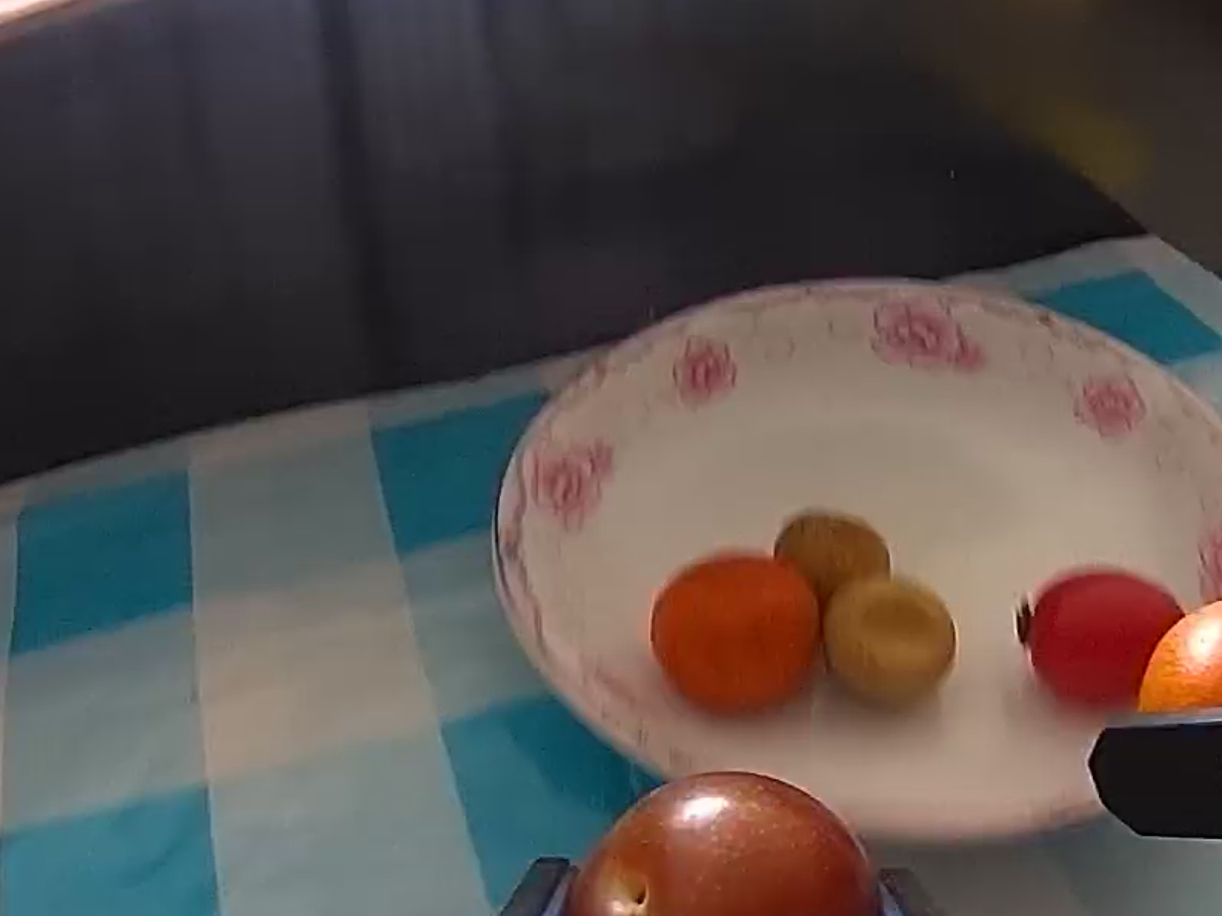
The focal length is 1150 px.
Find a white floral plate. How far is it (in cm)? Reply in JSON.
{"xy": [1006, 440], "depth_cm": 30.2}
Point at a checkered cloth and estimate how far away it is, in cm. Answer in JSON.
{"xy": [220, 696], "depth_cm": 25.8}
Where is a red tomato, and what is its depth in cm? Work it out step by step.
Position in the image: (1092, 627)
Endpoints: (1055, 694), (1124, 570)
Apparent size = √((1124 − 1055)² + (694 − 570)²) = 142 px
Real size ≈ 3.0 cm
Distance = focal length × real size ÷ apparent size = 1150 × 3.0 ÷ 142 = 24.3 cm
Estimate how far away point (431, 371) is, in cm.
33.9
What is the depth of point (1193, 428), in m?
0.274
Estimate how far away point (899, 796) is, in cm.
22.9
